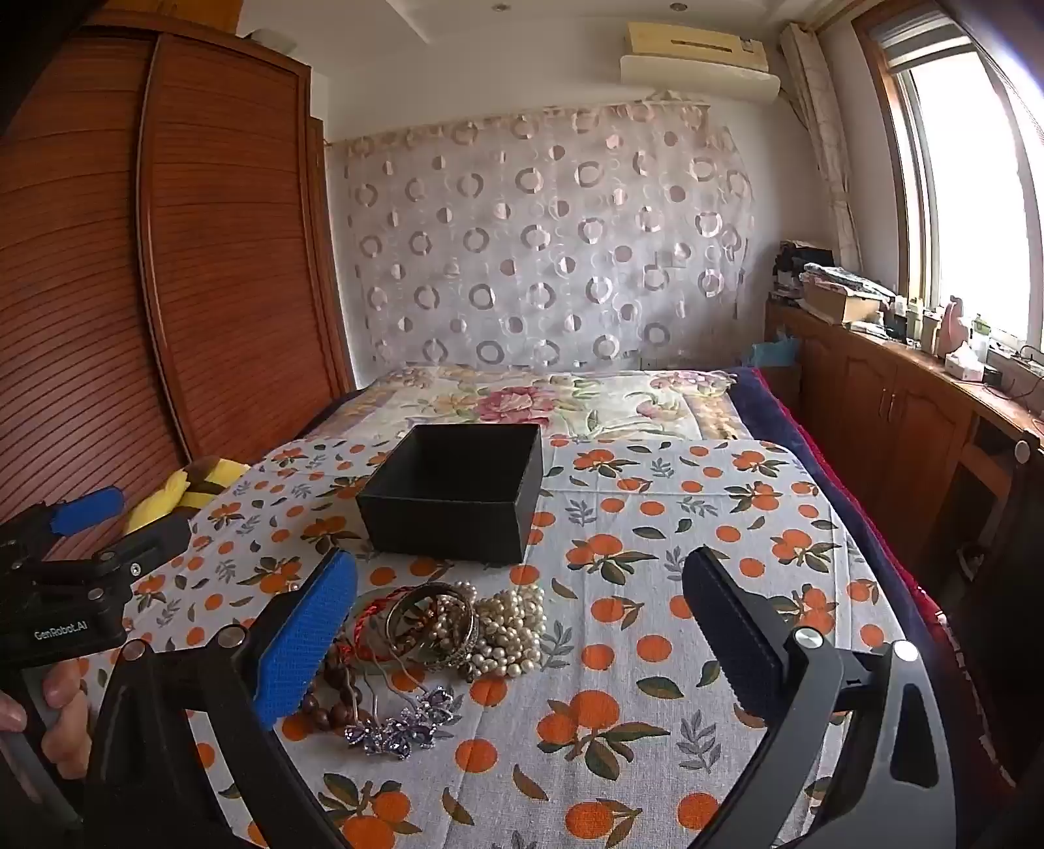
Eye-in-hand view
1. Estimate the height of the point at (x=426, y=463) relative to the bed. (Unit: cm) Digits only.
2.0
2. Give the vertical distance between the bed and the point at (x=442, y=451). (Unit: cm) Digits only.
3.2
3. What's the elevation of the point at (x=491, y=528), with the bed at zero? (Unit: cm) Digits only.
3.6
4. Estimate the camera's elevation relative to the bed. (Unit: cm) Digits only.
21.1
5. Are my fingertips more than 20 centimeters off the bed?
no
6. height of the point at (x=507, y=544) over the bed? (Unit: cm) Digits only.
2.1
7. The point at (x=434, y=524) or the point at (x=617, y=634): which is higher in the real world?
point at (x=434, y=524)
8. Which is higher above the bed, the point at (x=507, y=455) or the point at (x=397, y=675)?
point at (x=507, y=455)
